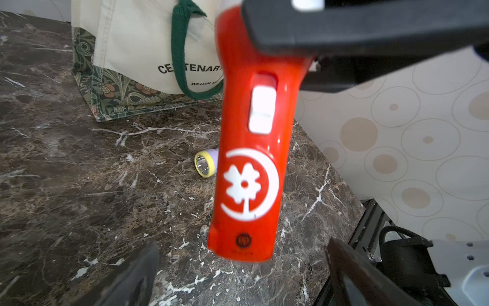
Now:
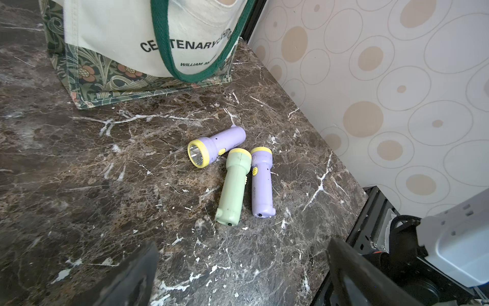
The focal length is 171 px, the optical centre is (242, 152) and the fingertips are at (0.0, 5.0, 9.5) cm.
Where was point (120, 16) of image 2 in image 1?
[143, 44]
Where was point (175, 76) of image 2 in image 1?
[186, 94]
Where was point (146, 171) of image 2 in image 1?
[156, 179]
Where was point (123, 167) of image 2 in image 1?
[136, 175]
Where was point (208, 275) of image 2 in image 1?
[212, 278]
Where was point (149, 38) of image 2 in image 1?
[166, 62]
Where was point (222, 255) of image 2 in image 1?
[225, 261]
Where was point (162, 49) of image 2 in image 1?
[177, 72]
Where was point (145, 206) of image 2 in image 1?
[155, 211]
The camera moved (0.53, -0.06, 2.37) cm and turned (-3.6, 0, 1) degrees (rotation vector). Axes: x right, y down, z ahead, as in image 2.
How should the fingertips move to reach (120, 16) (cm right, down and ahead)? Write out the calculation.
Same point in image 1: (143, 44)
Lens distortion: small
Without the rotation = (143, 44) rotated by (3.6, 0, -1) degrees = (137, 30)
Parallax in x = 137 - 120 = 17 px
Pixels from centre = 137 - 242 = -105 px
Depth = (focal length × move right - pixels from centre × move ahead) / parallax = (171 × 0.53 - (-105) × 2.37) / 17 = (90.63 - (-248.85)) / 17 = 339.48 / 17 = 20.0 cm
Right of the camera ≈ -14.2 cm
Down from the camera ≈ -15.0 cm
Offset = (right, down, depth) - fingertips = (-14.2, -15.0, 20.0) - (0.0, 5.0, 9.5) = (-14.2, -20.0, 10.5) cm
Between the fingers? no
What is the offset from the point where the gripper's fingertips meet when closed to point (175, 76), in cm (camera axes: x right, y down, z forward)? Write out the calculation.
Same point in image 1: (186, 94)
Lens distortion: small
Without the rotation = (186, 94) rotated by (3.6, 0, -1) degrees = (184, 83)
Parallax in x = 184 - 175 = 9 px, too small to triangulate
Estimated depth ≈ 25.4 cm
Right of the camera ≈ -9.9 cm
Down from the camera ≈ -10.5 cm
Offset = (right, down, depth) - fingertips = (-9.9, -10.5, 25.4) - (0.0, 5.0, 9.5) = (-9.9, -15.5, 15.9) cm
Between the fingers? no
